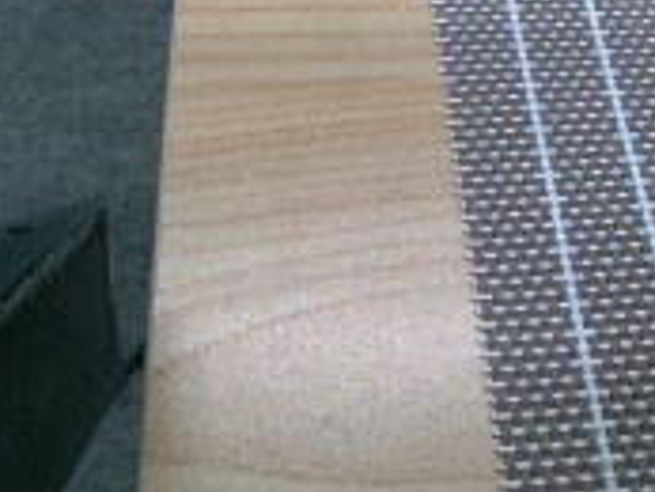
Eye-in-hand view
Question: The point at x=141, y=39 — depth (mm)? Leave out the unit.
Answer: 986

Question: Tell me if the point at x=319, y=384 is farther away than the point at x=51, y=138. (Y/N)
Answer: N.

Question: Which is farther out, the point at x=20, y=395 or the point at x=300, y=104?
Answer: point at x=300, y=104

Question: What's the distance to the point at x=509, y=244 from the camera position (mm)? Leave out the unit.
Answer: 111

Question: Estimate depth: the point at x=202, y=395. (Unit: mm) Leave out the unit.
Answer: 105

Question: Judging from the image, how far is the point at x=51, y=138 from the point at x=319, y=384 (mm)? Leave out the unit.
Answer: 888

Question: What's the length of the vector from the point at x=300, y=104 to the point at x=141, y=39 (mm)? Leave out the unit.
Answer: 918

